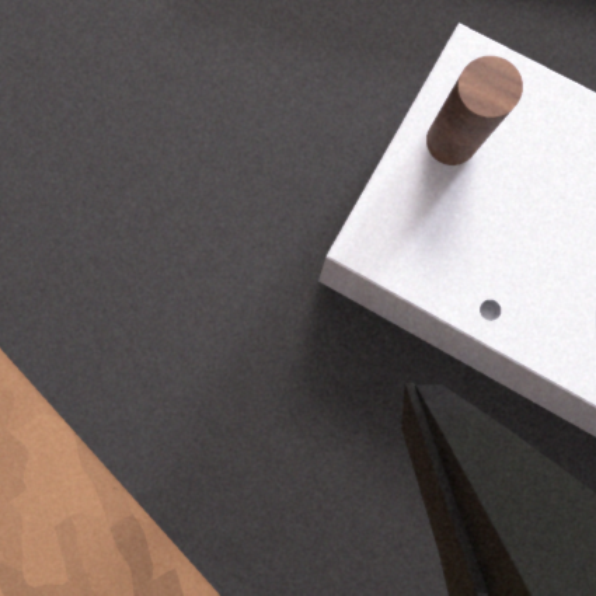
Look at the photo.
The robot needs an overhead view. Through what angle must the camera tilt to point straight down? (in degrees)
~5°.

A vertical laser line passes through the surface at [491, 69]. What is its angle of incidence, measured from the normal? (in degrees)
~0°.

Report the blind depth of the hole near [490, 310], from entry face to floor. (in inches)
~0.2 inches.

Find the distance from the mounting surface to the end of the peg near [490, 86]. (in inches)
~1.4 inches.

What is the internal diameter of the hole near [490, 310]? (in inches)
~0.2 inches.

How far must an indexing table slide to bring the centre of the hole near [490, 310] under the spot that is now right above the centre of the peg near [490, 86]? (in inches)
~1.5 inches.

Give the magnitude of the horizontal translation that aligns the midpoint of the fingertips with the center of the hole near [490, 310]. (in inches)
~2.4 inches.

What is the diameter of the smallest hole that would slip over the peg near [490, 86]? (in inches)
~0.5 inches.

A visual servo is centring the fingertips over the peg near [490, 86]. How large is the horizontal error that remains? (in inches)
~3.0 inches.

